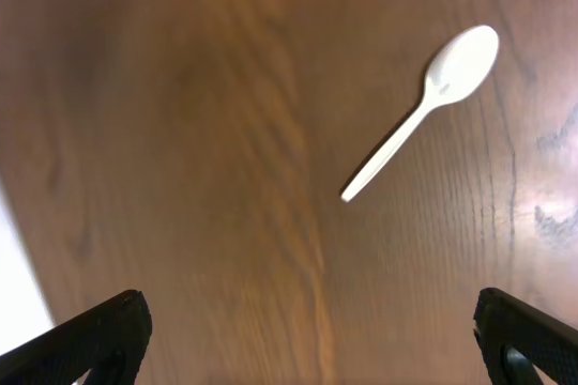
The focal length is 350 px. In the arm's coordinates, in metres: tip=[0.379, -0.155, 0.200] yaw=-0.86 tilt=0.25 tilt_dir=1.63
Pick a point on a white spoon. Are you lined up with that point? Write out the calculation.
White spoon: pixel (462, 63)
Where the gripper would land: (357, 165)
Error right in the picture ≈ 0.075 m
Error up in the picture ≈ 0.081 m
Picture right, in the arm's axes = (cos(yaw), sin(yaw)) = (cos(-0.86), sin(-0.86)) = (0.652, -0.758)
Picture up, in the arm's axes = (-sin(yaw), cos(yaw)) = (0.758, 0.652)
Move = error right × picture right + error up × picture up = 0.075 × (0.652, -0.758) + 0.081 × (0.758, 0.652) = (0.110, -0.004) m
New position = tip + move = (0.379, -0.155) + (0.110, -0.004) = (0.489, -0.159) m
Length of the move = √(0.110² + (-0.004)²) = 0.110 m
Lined up (within 0.02 m)? 0.110 ≥ 0.02, so no
